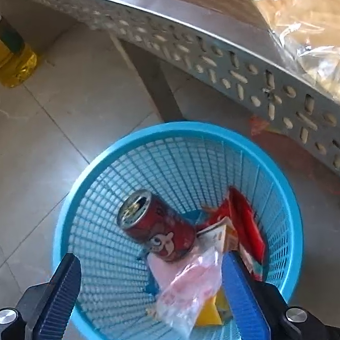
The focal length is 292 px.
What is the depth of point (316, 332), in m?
0.062
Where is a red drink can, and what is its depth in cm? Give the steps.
Pixel: (158, 229)
Endpoints: (124, 200), (188, 253)
Apparent size = √((188 − 124)² + (253 − 200)²) = 83 px
Physical size ≈ 10.7 cm
Distance = focal length × physical size ÷ apparent size = 292 × 10.7 ÷ 83 = 37.6 cm
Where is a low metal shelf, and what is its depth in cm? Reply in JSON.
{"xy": [239, 66], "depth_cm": 15.5}
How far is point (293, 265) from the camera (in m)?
0.228
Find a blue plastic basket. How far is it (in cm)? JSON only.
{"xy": [74, 202], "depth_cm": 33.3}
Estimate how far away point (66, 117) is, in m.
0.697
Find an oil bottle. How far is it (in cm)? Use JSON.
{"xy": [2, 51], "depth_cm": 76.2}
